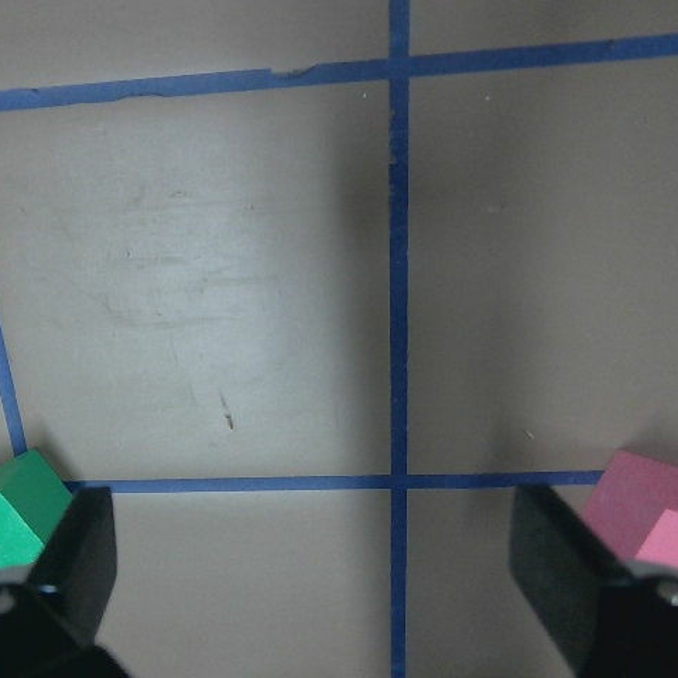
- how much to nudge the hand left or right for the green cube
No need to be exact.
- Close to 17 cm left.
- Work out whether, in its camera frame, the gripper shifts up or down to point straight at the green cube.
- Head down to aim at the green cube.
- After going 10 cm forward, am I still short of the green cube? Return a boolean.
- True
